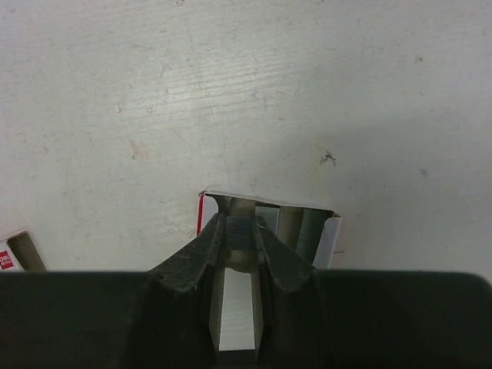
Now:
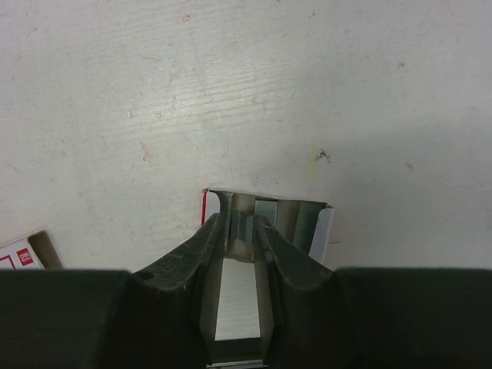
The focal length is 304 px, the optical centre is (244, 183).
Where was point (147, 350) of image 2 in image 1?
on the gripper
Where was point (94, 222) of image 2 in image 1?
[79, 224]
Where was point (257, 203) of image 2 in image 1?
[257, 209]
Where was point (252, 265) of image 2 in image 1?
[248, 275]
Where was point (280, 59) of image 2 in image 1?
[284, 50]
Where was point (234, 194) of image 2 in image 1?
[232, 199]
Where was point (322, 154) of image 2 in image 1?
[328, 156]
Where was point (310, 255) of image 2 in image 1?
[313, 264]
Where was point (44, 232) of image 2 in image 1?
[25, 233]
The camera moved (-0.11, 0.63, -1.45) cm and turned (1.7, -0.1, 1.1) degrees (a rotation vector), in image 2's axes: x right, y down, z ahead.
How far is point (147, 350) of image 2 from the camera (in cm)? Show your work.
Match in image 1: it moves with the camera, so can't triangulate
Depth ≈ 3.9 cm
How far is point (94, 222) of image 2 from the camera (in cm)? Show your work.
Match in image 1: (79, 224)
Lens distortion: small
Without the rotation = (79, 224) rotated by (-1.7, 0.1, -1.1) degrees = (80, 236)
Parallax in x = 80 - 94 = -14 px
Pixels from centre = 80 - 244 = -164 px
Depth = (focal length * move right - pixels from centre * move ahead) / parallax = (304 * (-0.11) - (-164) * (-1.45)) / (-14) = (-33.44 - 237.8) / (-14) = -271.24 / (-14) = 19.4 cm
